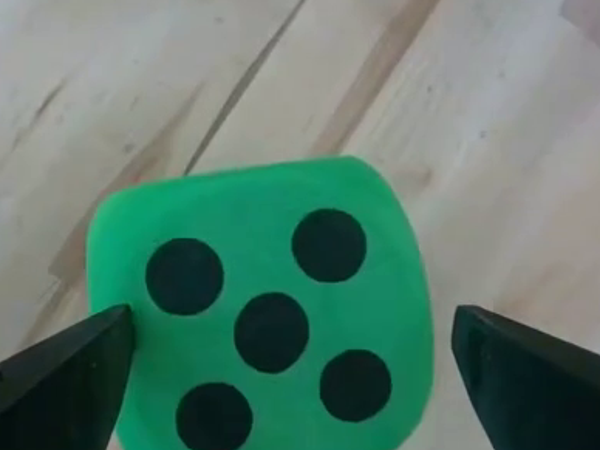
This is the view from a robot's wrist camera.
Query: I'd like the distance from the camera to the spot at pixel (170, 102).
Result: It's 18.2 centimetres away.
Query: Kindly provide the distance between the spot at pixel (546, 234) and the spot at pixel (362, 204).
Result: I get 13.7 centimetres.
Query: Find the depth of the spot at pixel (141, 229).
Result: 10.6 centimetres or so.
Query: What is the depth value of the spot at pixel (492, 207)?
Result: It's about 21.2 centimetres away.
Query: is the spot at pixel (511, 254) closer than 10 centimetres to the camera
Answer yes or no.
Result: No.
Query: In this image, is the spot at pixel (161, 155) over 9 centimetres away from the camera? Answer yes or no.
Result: Yes.
